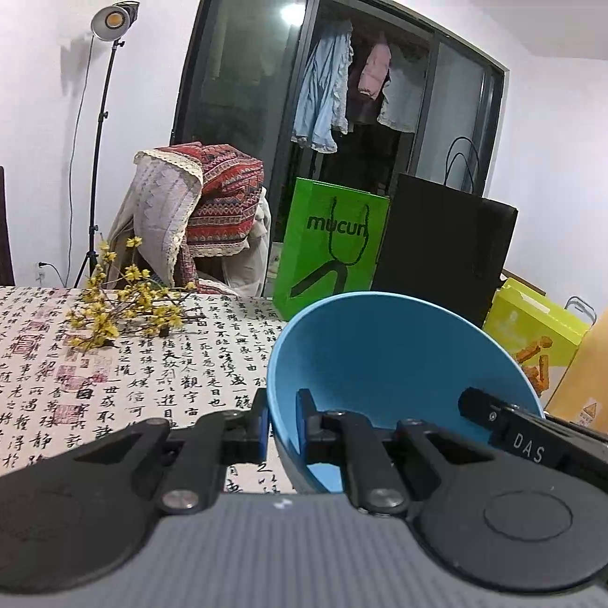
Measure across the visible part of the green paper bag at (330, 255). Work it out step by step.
True size ≈ 19.6 cm
Opposite edges: (283, 246), (375, 265)
Size in pixels = sqrt((375 - 283)^2 + (265 - 246)^2) = 94 px
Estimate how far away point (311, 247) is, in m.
0.658
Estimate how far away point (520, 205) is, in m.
2.417
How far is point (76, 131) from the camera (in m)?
1.380
